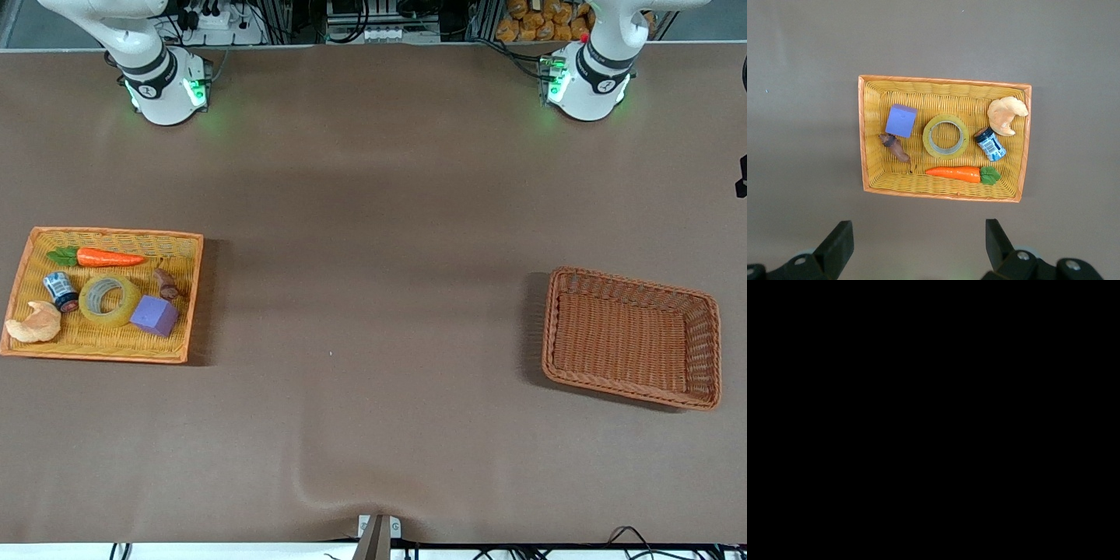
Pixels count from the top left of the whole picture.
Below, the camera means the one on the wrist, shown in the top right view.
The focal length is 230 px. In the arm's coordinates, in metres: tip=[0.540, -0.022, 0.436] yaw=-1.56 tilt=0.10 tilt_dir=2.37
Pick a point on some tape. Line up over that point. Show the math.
Tape: pixel (945, 136)
Going straight down, the gripper lands at: (940, 133)
Gap right in the image ≈ 0.014 m
Gap up in the image ≈ -0.008 m
Image right, in the arm's axes = (cos(yaw), sin(yaw)) = (cos(-1.56), sin(-1.56)) = (0.011, -1.000)
Image up, in the arm's axes = (-sin(yaw), cos(yaw)) = (1.000, 0.011)
Move = gap right × image right + gap up × image up = 0.014 × (0.011, -1.000) + (-0.008) × (1.000, 0.011) = (-0.008, -0.014) m
Goal = tip + move = (0.540, -0.022) + (-0.008, -0.014) = (0.532, -0.036) m
Distance to move = √((-0.008)² + (-0.014)²) = 0.016 m
Lined up already (within 0.02 m)? 0.016 < 0.02, so yes
